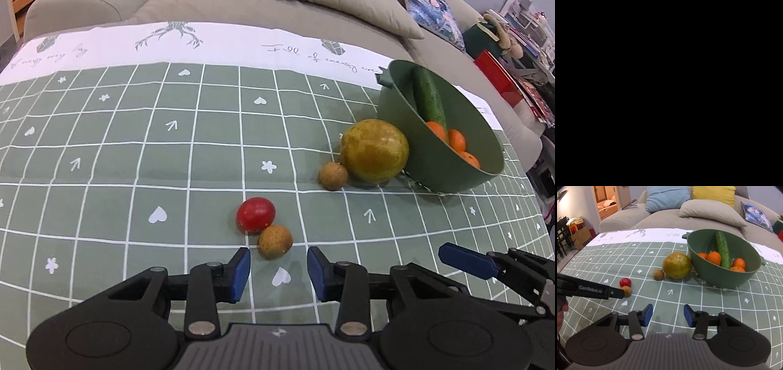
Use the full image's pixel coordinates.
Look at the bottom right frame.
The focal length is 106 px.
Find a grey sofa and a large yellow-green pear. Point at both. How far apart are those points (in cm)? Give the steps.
Grey sofa: at (664, 218), depth ≈ 61.6 cm
Large yellow-green pear: at (677, 265), depth ≈ 22.2 cm
Offset across the image ≈ 38.5 cm
Depth offset = 61.6 − 22.2 = 39.4 cm
Distance = √(offset across the image² + depth offset²) = √(38.5² + 39.4²) = 55.1 cm
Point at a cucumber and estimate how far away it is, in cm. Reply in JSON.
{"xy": [723, 251], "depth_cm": 24.4}
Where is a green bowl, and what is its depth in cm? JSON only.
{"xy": [705, 273], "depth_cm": 21.3}
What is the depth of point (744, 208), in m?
0.65
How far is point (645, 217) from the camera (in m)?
0.78
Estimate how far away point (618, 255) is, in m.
0.36
